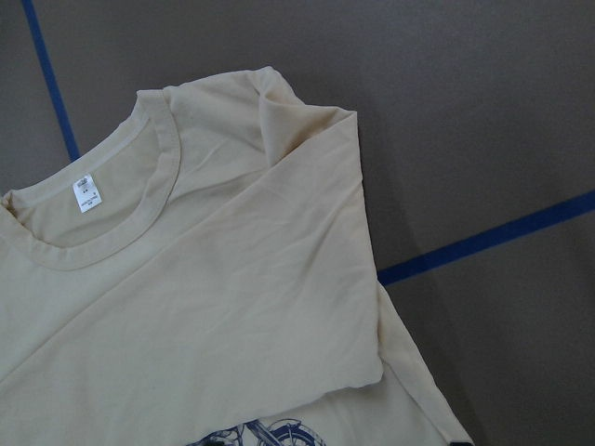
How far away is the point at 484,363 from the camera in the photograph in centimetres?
24.7

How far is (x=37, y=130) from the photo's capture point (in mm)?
359

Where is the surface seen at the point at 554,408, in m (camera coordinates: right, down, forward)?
(0.142, 0.103, 0.237)

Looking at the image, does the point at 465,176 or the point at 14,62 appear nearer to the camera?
the point at 465,176

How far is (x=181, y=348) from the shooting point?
30.2 cm

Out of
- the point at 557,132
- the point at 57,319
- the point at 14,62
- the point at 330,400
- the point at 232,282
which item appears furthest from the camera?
the point at 14,62

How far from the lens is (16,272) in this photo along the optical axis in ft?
1.19

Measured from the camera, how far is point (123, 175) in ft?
1.08

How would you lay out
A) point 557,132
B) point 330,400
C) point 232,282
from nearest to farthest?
point 557,132 → point 330,400 → point 232,282

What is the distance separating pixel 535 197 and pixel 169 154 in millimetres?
241

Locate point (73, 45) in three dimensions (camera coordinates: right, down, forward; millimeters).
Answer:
(-183, -143, 348)

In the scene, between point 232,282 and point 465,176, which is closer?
point 465,176

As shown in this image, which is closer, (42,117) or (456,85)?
(456,85)

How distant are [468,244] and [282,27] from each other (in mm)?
187

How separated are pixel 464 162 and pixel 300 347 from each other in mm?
149

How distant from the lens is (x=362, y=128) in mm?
273

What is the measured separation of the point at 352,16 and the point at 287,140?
0.305ft

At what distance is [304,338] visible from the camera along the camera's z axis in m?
0.26

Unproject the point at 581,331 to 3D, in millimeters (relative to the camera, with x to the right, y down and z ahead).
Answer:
(154, 60, 234)

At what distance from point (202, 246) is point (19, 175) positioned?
7.50 inches

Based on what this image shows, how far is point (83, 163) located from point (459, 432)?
1.068 ft

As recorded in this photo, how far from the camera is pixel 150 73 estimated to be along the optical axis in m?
0.33

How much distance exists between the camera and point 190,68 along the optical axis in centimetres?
31.4
